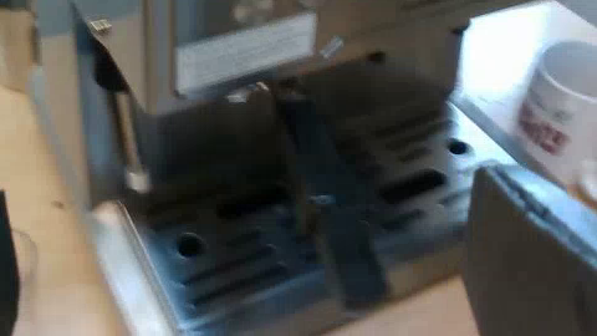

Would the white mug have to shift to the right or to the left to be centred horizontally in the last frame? left
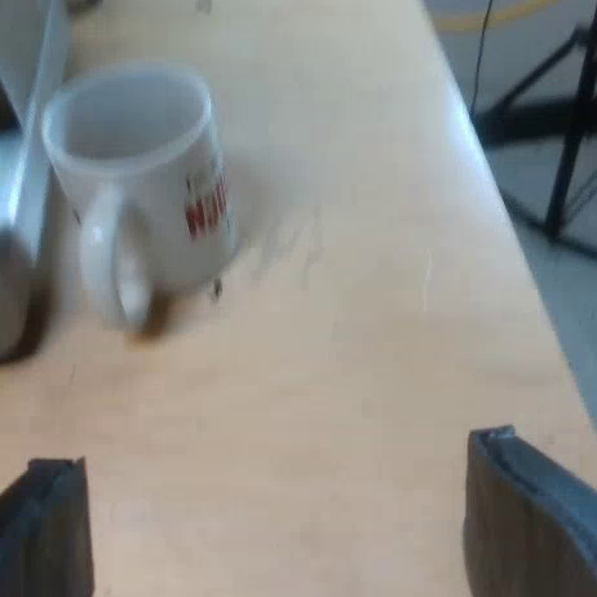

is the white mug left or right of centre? left
